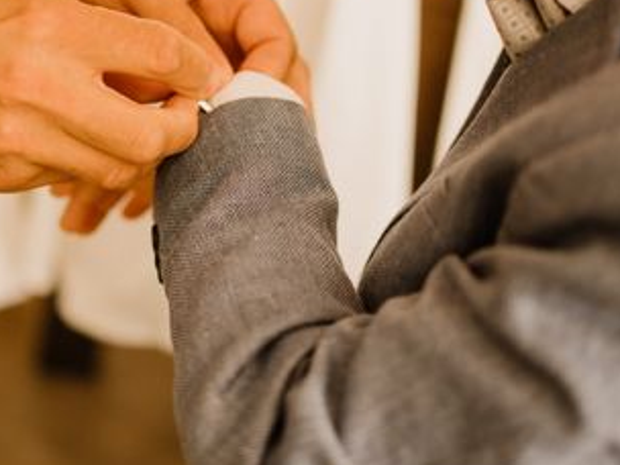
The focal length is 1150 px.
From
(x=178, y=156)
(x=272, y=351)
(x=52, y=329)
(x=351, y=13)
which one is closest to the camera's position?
(x=272, y=351)

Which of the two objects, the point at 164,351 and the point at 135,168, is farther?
the point at 164,351

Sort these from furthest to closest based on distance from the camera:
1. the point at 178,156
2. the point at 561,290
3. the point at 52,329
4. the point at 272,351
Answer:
the point at 52,329, the point at 178,156, the point at 272,351, the point at 561,290

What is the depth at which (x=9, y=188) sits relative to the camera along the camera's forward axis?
0.58 m

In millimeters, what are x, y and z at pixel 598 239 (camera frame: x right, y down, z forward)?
(92, 2, 373)

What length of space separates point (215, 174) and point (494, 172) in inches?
5.5

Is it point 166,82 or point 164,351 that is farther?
point 164,351

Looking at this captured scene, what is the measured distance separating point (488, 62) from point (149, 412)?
0.68 meters

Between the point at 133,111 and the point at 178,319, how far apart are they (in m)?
0.11

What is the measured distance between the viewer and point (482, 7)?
33.9 inches

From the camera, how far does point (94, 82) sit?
1.78 ft

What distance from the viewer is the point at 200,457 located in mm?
450

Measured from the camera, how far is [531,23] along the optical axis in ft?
1.63

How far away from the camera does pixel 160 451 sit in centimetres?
134

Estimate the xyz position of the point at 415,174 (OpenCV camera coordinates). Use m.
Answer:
(0.10, -0.06, 1.13)

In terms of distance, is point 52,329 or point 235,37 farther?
point 52,329

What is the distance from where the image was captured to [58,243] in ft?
4.04

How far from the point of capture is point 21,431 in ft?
4.37

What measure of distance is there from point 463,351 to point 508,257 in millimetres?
36

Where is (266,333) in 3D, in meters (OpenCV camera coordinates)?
(-0.02, 0.04, 0.45)

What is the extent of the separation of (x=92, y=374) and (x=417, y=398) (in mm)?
1049

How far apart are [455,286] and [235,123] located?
0.16 meters

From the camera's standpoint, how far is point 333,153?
3.16ft
